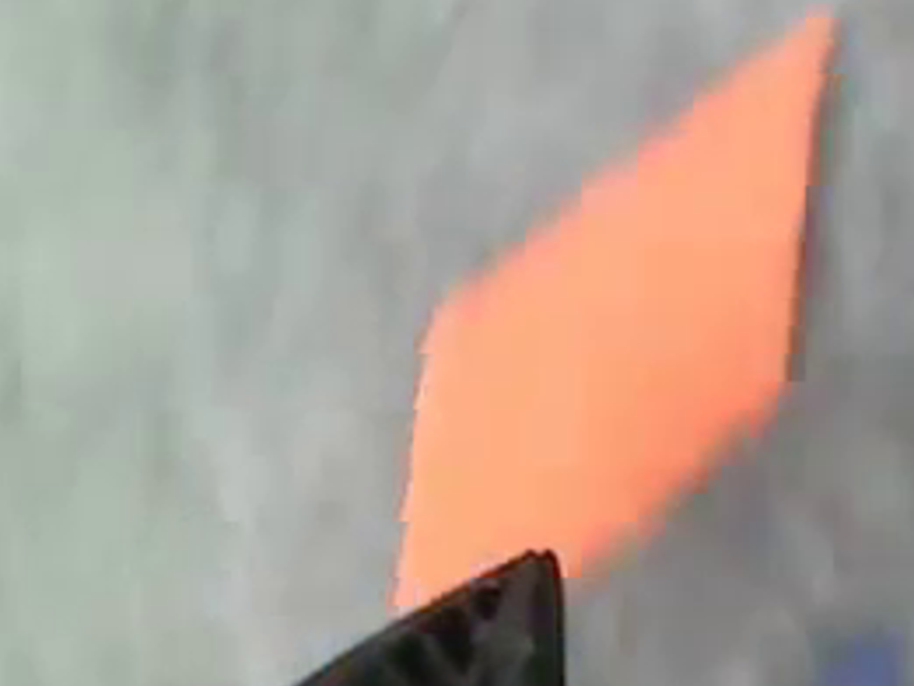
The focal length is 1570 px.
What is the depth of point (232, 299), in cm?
15.5
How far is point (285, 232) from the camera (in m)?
0.156
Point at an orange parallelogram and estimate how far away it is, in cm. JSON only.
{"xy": [621, 320], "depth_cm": 15.2}
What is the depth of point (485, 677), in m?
0.113
